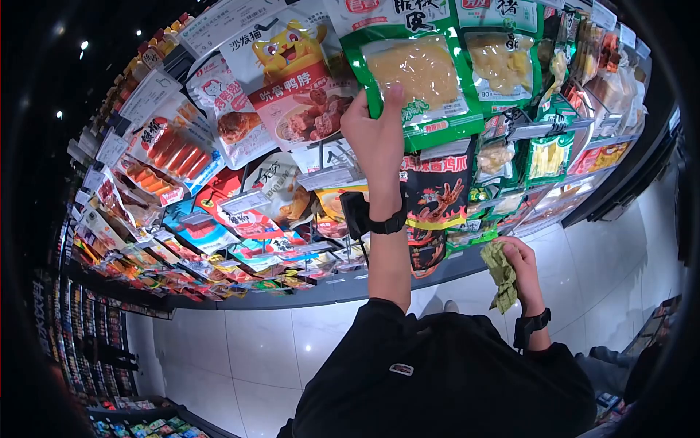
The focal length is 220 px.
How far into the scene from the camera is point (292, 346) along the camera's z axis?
5.107ft

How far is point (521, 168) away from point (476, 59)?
387mm

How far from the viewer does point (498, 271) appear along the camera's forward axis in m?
0.366

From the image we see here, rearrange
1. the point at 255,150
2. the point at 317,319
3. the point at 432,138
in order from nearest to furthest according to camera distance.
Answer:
the point at 432,138
the point at 255,150
the point at 317,319

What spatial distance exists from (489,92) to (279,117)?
1.153ft

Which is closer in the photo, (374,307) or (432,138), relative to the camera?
(432,138)

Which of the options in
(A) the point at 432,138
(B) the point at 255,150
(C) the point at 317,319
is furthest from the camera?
(C) the point at 317,319

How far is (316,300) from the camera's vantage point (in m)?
1.539

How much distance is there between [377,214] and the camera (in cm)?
28.8

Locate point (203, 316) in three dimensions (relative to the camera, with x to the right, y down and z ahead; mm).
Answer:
(-1714, 1197, 1889)

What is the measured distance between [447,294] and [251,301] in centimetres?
161.2

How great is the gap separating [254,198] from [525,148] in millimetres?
650

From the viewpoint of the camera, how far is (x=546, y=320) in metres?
0.292

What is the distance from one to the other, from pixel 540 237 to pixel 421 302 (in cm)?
132.6

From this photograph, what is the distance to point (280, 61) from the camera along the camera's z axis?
258 millimetres

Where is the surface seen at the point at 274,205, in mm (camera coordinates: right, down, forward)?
(-202, -12, 540)

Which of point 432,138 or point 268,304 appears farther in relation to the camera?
point 268,304

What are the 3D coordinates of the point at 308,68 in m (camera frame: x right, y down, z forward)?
(-0.070, -0.213, 0.285)

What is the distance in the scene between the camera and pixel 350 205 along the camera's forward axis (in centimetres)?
32.2

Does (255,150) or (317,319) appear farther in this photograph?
(317,319)

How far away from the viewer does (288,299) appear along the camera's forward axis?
5.387 feet

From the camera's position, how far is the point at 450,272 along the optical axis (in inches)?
54.79

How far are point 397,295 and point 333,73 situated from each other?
381 millimetres
